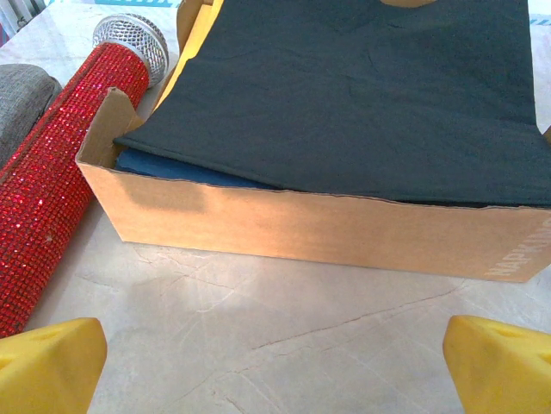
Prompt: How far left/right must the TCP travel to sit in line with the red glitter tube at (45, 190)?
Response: 10.3 cm left.

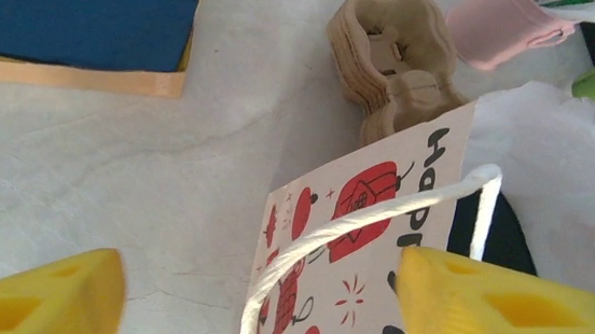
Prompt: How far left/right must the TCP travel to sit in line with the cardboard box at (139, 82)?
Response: 10.2 cm left.

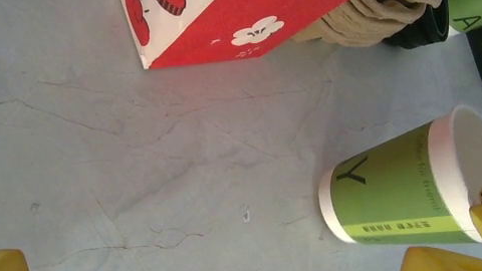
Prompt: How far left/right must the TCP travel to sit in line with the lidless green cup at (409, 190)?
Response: 11.9 cm right.

